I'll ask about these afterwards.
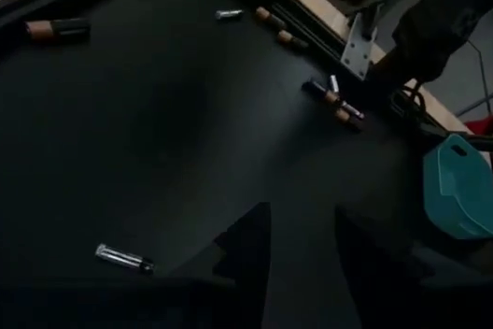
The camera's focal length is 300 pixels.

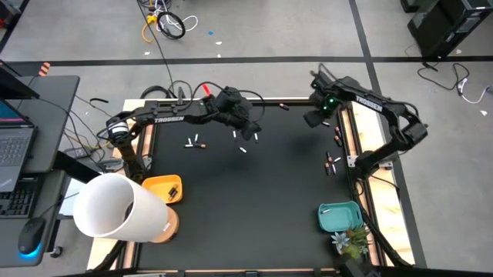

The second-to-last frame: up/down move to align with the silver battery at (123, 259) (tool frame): down by 8.9 cm
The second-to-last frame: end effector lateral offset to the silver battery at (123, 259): left by 12.3 cm
